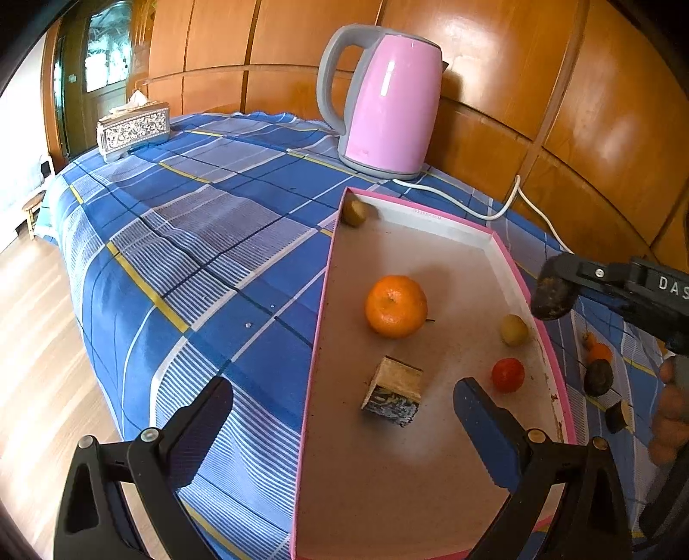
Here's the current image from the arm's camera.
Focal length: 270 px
Query: Trimming the image upward from its lower edge, which of the brownish fruit at (354,212) or the wooden block at (394,390) is the first to be trimmed off?
Result: the wooden block
Query: If objects were handed over in order from the top of the image to the bottom, which of the small red fruit at (508,375) or the brownish fruit at (354,212) would be handed over first?
Result: the brownish fruit
Query: If a radar at the camera scanned the scene, which of the wooden block at (394,390) or the pink kettle would give the longer echo delay?
Result: the pink kettle
Query: From the camera, which is not to the left of the other, the mandarin at (396,306) or the small yellow fruit at (513,330)?
Result: the small yellow fruit
Query: In a swap of the mandarin at (396,306) and the small yellow fruit at (513,330), is the mandarin at (396,306)'s trip across the image toward the left or right?
Result: right
Query: Relative to the small red fruit at (508,375), is steering to the right a move toward or away from it?
Result: toward
